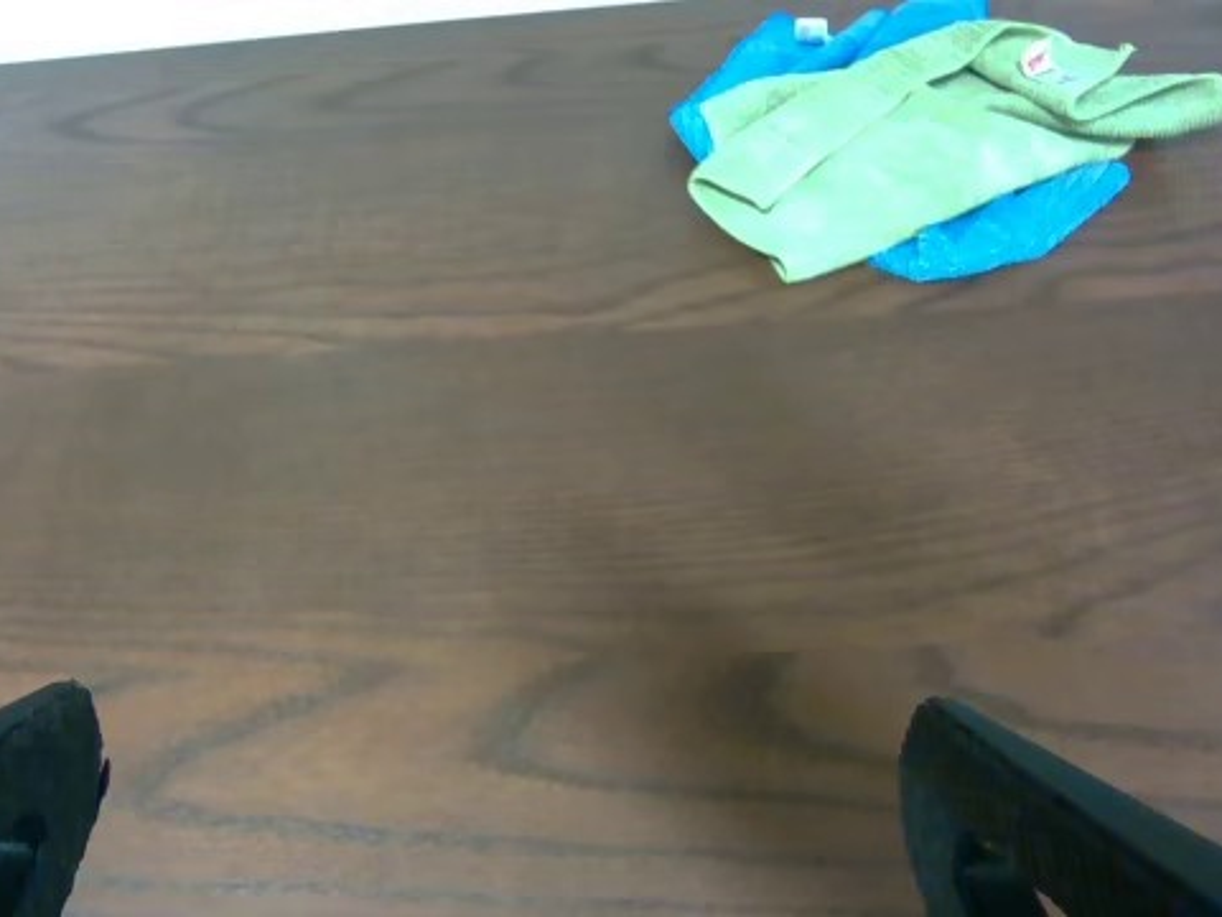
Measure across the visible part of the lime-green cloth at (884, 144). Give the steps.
Actual size ~ 25.6 cm
Opposite edges: (703, 205), (1121, 66)
Size in the image = sqrt((1121 - 703)**2 + (205 - 66)**2) = 441 px
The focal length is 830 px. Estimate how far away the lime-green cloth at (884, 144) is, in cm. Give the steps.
Distance from the camera = focal length * actual size / size in the image = 830 * 25.6 / 441 = 48.2 cm
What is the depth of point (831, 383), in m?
0.40
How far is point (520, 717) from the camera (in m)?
0.32
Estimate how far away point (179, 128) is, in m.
0.58
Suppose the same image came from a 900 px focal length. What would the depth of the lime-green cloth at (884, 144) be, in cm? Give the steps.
Distance from the camera = focal length * actual size / size in the image = 900 * 25.6 / 441 = 52.2 cm
